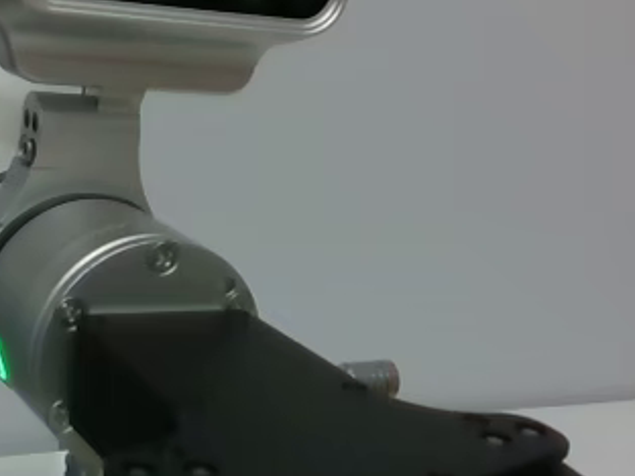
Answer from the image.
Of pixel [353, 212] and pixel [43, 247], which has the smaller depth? Pixel [43, 247]
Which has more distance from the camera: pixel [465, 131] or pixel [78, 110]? Pixel [465, 131]
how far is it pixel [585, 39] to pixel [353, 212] Approx. 171 mm
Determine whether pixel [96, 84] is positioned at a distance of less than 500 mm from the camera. Yes
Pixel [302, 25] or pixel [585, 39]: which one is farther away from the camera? Pixel [585, 39]
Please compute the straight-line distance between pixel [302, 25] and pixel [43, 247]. Approx. 70 mm
